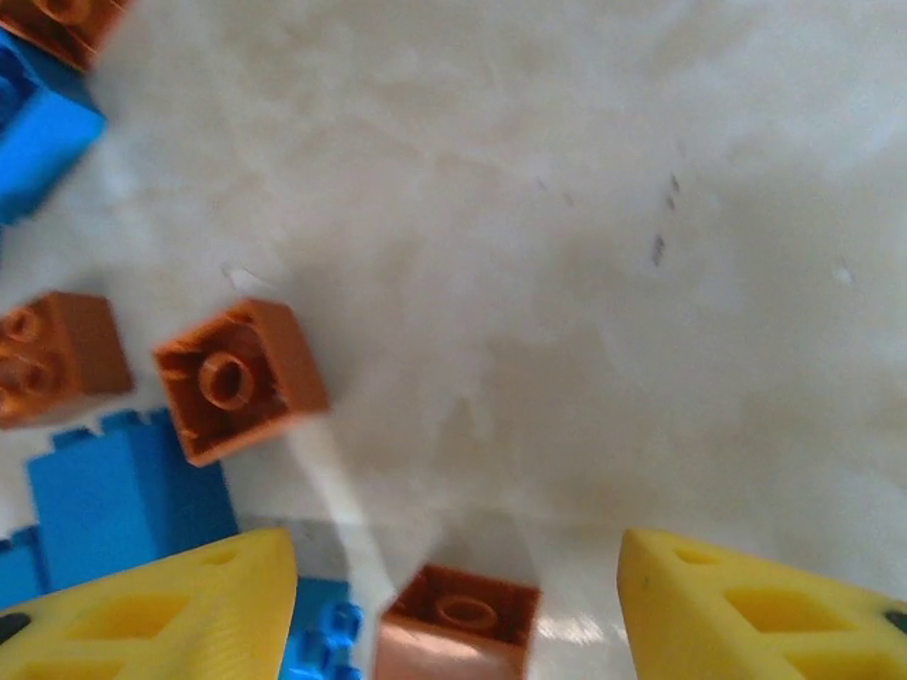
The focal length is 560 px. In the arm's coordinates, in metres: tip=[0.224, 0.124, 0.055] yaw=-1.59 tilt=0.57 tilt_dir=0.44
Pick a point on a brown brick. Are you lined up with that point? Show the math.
Brown brick: at (457, 624)
Going straight down, the gripper lands at: (507, 496)
Gap right in the picture ≈ -0.008 m
Gap up in the picture ≈ -0.024 m
Picture right, in the arm's axes = (cos(yaw), sin(yaw)) = (cos(-1.59), sin(-1.59)) = (-0.019, -1.000)
Picture up, in the arm's axes = (-sin(yaw), cos(yaw)) = (1.000, -0.019)
Move = gap right · picture right + gap up · picture up = -0.008 · (-0.019, -1.000) + (-0.024) · (1.000, -0.019) = (-0.024, 0.008) m
Goal = tip + move = (0.224, 0.124) + (-0.024, 0.008) = (0.200, 0.132) m
Length of the move = √((-0.024)² + 0.008²) = 0.025 m
Lined up (within 0.02 m)? 0.025 ≥ 0.02, so no
